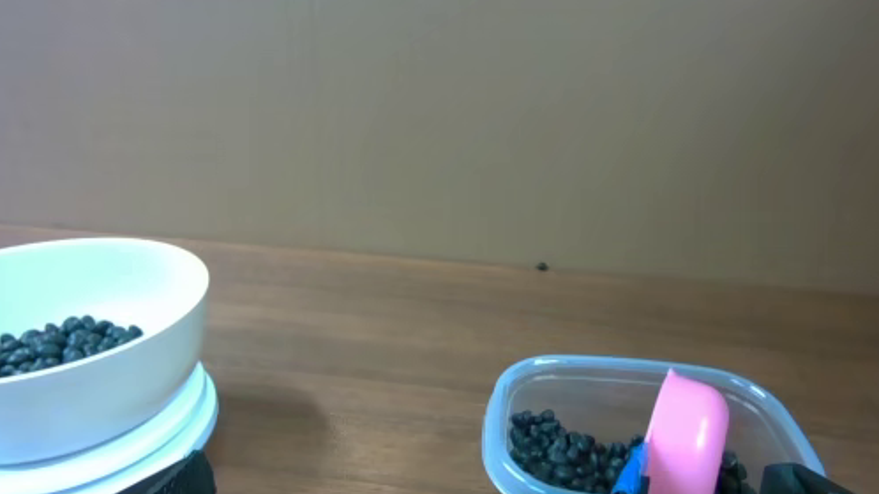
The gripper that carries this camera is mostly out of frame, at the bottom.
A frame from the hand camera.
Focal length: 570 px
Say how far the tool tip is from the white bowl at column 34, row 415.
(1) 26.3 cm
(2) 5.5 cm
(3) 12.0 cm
(1)
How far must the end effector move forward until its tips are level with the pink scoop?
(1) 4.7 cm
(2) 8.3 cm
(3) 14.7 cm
(3)
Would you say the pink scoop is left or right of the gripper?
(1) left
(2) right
(2)
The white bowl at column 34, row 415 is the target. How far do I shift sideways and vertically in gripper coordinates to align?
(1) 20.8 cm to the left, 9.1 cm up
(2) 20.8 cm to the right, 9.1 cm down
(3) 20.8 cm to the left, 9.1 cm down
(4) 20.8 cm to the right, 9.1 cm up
(3)
